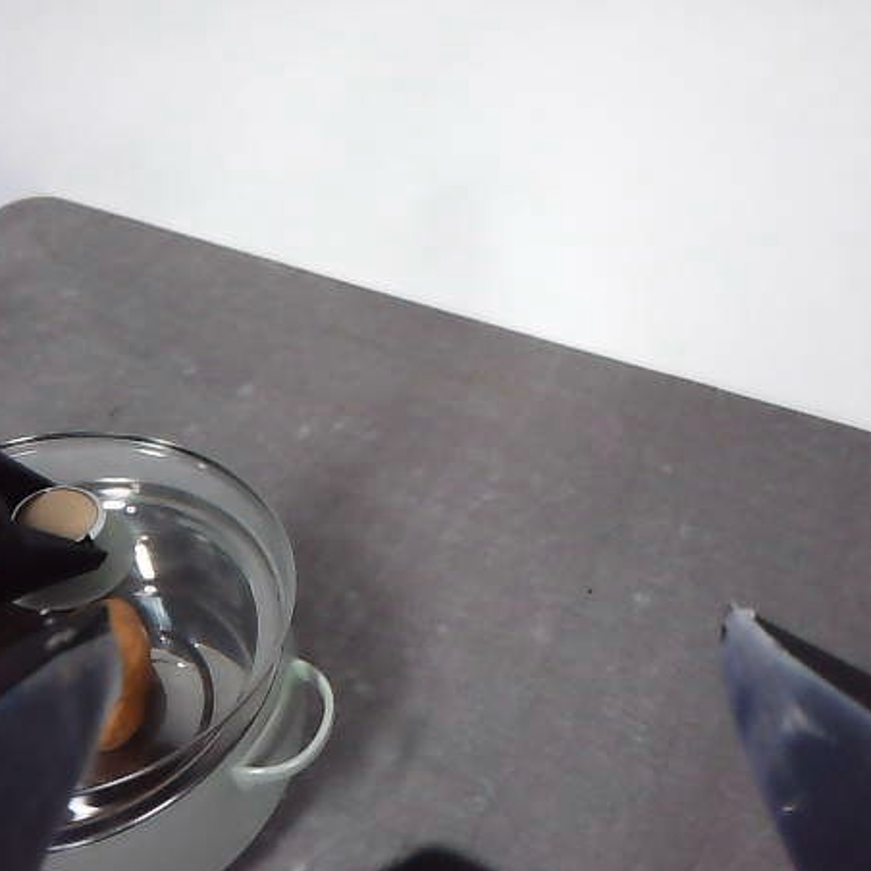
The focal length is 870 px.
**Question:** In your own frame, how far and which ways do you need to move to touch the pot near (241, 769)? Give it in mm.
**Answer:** Left: 92 mm, down: 240 mm and forward: 246 mm

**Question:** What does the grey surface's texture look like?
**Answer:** It is a mottled grey with faint lighter specks, a bit like stone or concrete.

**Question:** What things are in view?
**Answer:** A pot with a glass lid, an orange-brown item inside it, a grey surface and gripper fingers.

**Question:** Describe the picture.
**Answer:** A gripper's two fingers reach over a mottled grey surface, with a pale pot under a clear glass lid at the lower left and a plain white area beyond.

